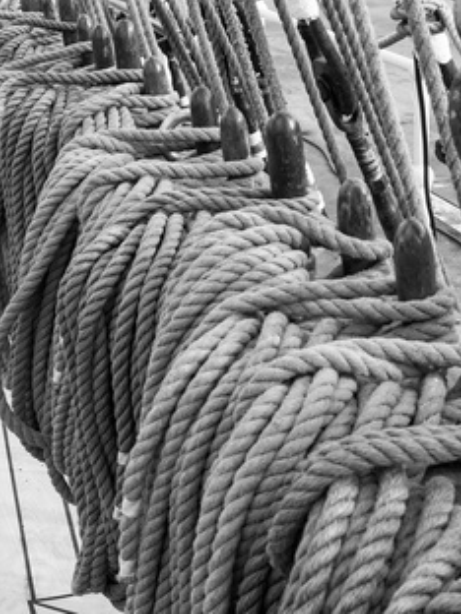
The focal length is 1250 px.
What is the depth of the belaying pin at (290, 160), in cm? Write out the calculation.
Endpoints: (276, 112), (292, 198)
Physical size ≈ 8.4 cm
Size in pixels = √((292 − 276)² + (198 − 112)²) = 87 px
Depth = focal length × physical size ÷ size in pixels = 1250 × 8.4 ÷ 87 = 120.7 cm
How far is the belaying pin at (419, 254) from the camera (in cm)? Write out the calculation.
Endpoints: (410, 218), (419, 299)
Physical size ≈ 6.2 cm
Size in pixels = √((419 − 410)² + (299 − 218)²) = 81 px
Depth = focal length × physical size ÷ size in pixels = 1250 × 6.2 ÷ 81 = 95.7 cm
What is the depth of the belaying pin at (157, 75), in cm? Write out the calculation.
Endpoints: (157, 55), (157, 95)
Physical size ≈ 5.3 cm
Size in pixels = 95 − 55 = 40 px
Depth = focal length × physical size ÷ size in pixels = 1250 × 5.3 ÷ 40 = 165.6 cm
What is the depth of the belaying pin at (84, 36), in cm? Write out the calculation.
Endpoints: (84, 13), (84, 65)
Physical size ≈ 8.0 cm
Size in pixels = 65 − 13 = 52 px
Depth = focal length × physical size ÷ size in pixels = 1250 × 8.0 ÷ 52 = 192.3 cm
